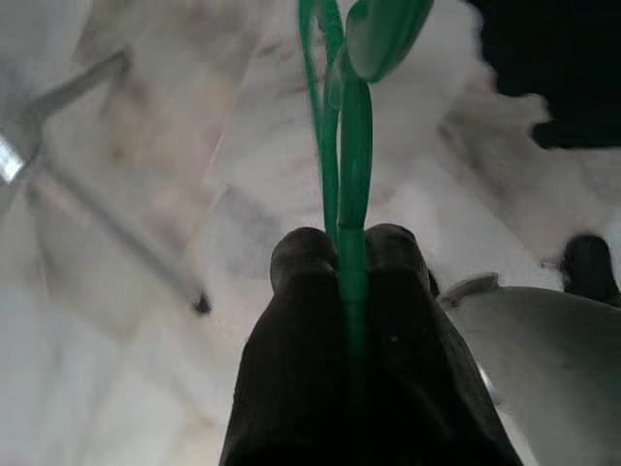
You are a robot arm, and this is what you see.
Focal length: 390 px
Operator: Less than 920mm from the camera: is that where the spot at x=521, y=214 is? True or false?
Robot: True.
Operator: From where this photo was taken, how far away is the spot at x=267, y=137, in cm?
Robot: 62cm.
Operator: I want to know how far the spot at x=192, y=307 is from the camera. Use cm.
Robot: 62cm.
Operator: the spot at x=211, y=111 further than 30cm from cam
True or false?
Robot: True.
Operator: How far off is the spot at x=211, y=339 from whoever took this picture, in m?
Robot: 0.62m.
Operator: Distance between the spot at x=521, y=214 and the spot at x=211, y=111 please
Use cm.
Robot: 51cm.
